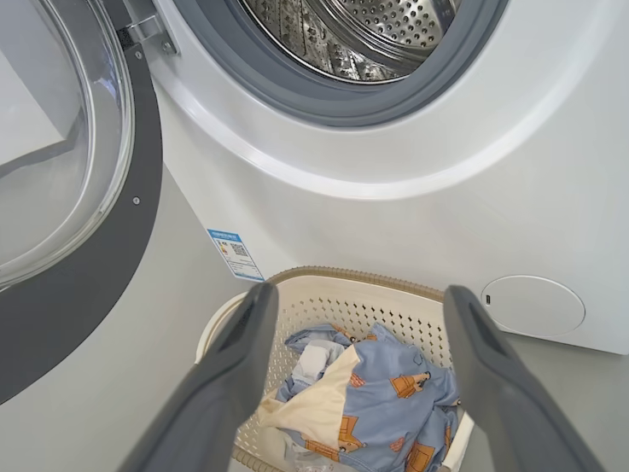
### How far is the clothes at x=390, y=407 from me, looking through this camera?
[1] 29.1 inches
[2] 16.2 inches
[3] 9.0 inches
[2]

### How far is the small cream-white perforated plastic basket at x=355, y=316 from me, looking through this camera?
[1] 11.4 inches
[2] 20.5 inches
[2]

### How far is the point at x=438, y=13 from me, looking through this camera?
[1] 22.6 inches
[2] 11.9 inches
[1]

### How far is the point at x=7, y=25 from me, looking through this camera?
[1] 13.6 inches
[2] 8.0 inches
[1]

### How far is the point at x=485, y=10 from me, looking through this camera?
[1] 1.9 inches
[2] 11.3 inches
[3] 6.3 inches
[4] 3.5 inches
[2]

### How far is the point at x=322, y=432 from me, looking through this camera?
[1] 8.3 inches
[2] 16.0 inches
[2]

